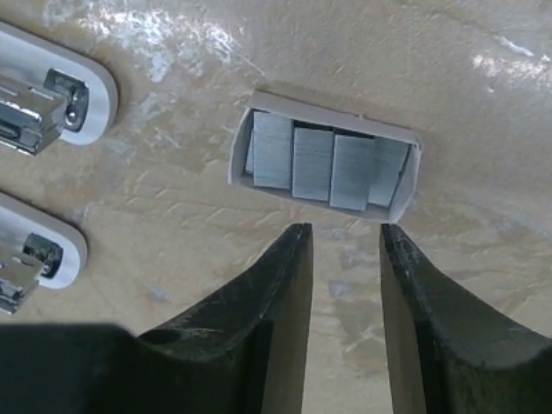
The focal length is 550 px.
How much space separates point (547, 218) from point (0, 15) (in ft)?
0.63

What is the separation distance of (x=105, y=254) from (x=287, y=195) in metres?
0.09

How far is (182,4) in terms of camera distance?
0.17 m

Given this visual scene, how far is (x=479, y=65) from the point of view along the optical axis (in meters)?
0.16

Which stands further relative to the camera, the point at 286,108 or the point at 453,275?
the point at 453,275

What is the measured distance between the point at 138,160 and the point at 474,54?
0.395 ft

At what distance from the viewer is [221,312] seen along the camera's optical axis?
8.9 cm

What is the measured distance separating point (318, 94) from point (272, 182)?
32 mm

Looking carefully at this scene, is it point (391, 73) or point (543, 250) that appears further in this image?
point (543, 250)

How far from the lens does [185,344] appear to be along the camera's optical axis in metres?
0.07

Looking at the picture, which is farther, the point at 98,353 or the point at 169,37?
the point at 169,37

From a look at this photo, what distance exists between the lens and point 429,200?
0.19m

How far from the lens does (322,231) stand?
0.661ft

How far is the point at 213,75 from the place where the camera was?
17.7 cm

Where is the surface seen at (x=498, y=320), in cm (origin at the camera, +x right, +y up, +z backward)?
(3.4, -1.7, -8.0)

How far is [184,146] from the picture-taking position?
0.635 ft

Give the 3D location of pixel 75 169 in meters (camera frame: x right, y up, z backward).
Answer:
(-0.072, 0.014, -0.207)
